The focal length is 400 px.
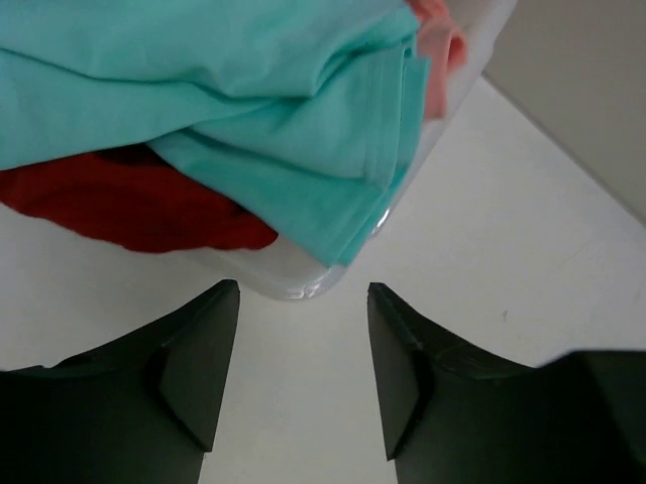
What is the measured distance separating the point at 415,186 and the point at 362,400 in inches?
8.21

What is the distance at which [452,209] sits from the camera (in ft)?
1.234

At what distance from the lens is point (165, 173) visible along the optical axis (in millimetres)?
200

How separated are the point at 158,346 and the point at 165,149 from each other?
0.143 metres

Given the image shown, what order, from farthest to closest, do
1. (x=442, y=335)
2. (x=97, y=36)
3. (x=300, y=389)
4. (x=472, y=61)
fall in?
(x=300, y=389), (x=472, y=61), (x=97, y=36), (x=442, y=335)

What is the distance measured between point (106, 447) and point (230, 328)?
0.077 meters

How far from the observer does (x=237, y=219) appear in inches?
8.30

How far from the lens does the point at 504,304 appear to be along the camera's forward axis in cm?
40.6

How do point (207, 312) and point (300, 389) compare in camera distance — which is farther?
point (300, 389)

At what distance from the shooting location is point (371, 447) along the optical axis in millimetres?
386

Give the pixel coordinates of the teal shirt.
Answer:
[252,101]

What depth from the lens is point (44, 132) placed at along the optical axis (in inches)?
7.27

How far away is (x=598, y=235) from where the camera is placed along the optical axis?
0.427m

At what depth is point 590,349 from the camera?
0.445m

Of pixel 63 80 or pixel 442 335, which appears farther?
pixel 63 80

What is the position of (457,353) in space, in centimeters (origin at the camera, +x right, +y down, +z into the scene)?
(2.9, 2.2, 8.0)

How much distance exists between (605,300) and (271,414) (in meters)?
0.388

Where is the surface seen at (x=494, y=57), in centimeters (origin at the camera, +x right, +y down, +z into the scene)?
(17.1, -18.0, 37.5)
